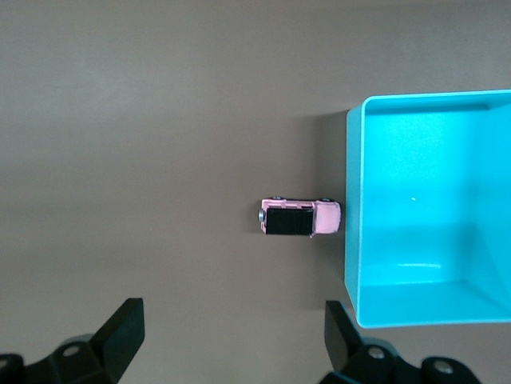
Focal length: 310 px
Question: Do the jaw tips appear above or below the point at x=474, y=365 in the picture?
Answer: above

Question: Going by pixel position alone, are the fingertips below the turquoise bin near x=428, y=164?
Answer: yes

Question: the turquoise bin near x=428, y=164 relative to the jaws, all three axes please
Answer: right by 281 millimeters / up by 68 millimeters / forward by 324 millimeters

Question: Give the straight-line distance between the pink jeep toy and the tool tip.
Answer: about 299 millimeters

